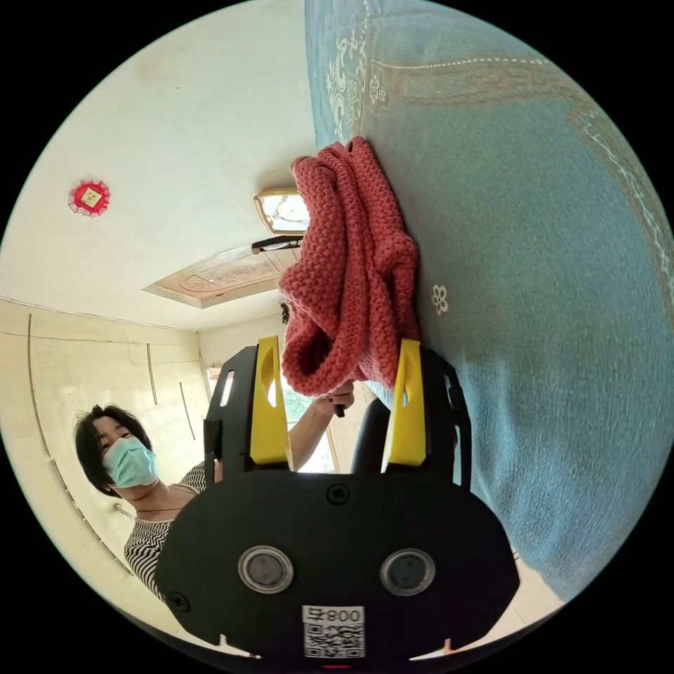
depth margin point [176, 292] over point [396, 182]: 53.9 in
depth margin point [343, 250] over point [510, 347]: 3.0 in
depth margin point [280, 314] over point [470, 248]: 112.4 in
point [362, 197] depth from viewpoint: 5.9 in
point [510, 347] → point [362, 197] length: 6.6 in
